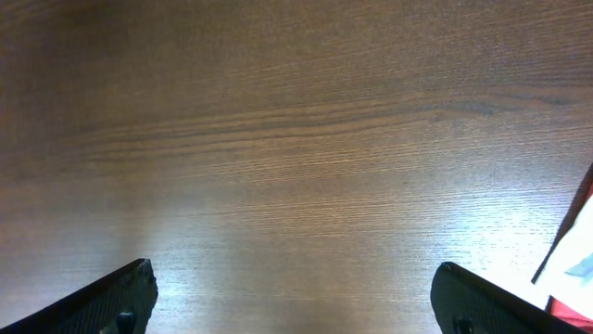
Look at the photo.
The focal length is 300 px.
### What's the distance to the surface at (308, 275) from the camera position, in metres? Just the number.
0.326

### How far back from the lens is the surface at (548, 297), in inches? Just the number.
11.0

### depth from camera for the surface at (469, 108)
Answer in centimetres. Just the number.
25.8

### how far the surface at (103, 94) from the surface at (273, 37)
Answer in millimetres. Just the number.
202

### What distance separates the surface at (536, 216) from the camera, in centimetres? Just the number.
26.6

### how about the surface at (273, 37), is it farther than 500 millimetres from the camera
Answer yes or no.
no

